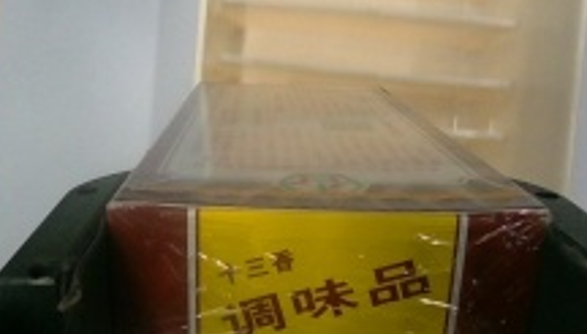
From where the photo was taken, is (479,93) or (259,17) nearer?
(479,93)

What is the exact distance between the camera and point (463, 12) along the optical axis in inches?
11.74

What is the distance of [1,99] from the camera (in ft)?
0.966

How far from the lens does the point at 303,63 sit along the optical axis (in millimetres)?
299

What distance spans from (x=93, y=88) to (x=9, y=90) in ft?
0.142

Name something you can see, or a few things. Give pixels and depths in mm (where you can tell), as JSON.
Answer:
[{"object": "tray", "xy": [544, 28], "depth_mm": 240}, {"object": "box", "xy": [327, 272]}]

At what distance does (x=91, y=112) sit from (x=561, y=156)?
0.217 meters

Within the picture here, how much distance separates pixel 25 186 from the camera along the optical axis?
0.297 metres

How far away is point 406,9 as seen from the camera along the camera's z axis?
0.298 metres

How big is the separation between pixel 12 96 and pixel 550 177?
9.95 inches

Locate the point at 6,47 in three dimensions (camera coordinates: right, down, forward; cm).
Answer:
(-14.7, -6.1, 29.4)

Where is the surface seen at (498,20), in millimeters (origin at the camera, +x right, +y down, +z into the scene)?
(88, -63, 265)

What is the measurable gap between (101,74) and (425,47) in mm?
163

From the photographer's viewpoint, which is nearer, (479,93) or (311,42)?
(479,93)

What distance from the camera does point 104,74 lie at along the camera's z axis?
0.983 ft

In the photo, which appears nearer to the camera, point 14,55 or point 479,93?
point 479,93

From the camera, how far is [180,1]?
0.303 m

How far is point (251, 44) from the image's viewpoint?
0.298 meters
